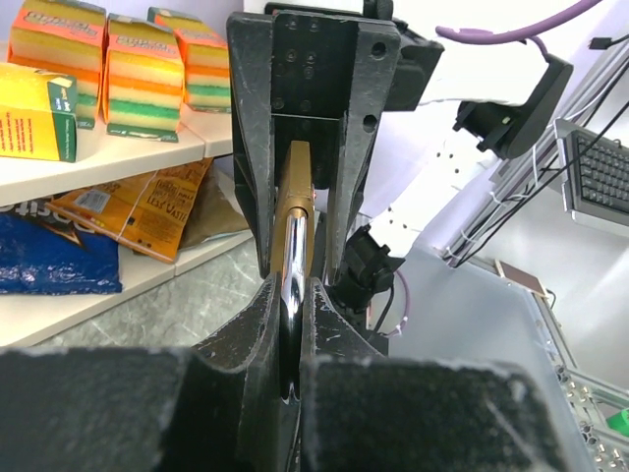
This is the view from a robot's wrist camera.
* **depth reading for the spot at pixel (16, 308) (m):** 0.420
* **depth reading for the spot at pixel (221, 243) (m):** 0.621
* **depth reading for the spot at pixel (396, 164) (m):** 0.826
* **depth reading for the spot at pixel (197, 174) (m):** 0.648
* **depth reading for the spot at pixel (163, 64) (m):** 0.390
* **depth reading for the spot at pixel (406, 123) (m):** 0.771
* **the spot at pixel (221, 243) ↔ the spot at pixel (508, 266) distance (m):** 0.774
